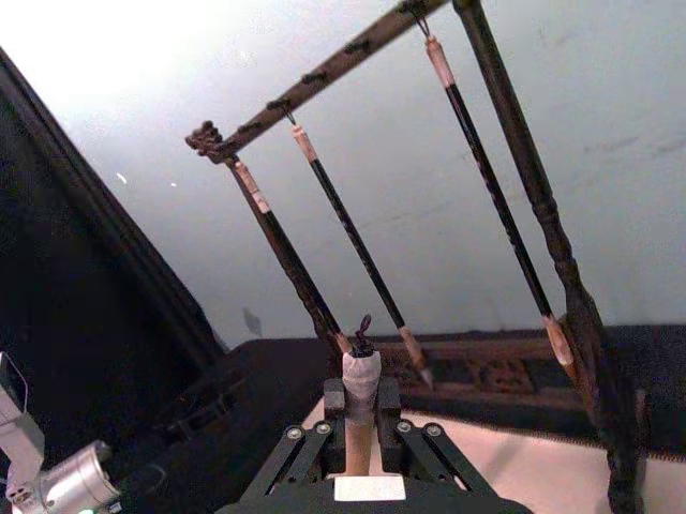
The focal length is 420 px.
Along the camera's viewing axis, the surface at (614, 311) is 43 cm out.
The camera depth at the surface at (419, 259) is 55 cm.
The Euclidean distance from the surface at (340, 16) to the surface at (642, 49) measures 27 cm.
The distance from the camera to the surface at (642, 49) is 31 cm.
Straight-line distance, the surface at (418, 422) to the surface at (53, 386): 80 cm.
For the surface at (53, 386) versus the surface at (418, 422), the deeper object is the surface at (53, 386).
